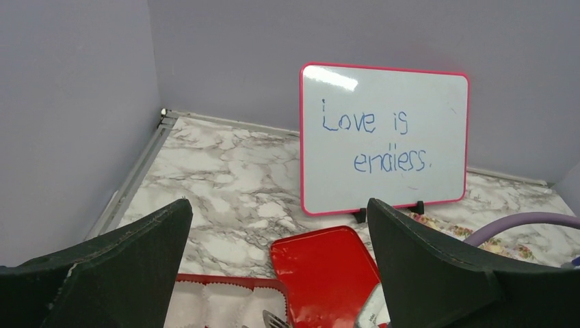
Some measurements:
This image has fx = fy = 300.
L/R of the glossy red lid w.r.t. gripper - right
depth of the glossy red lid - 53.3 cm
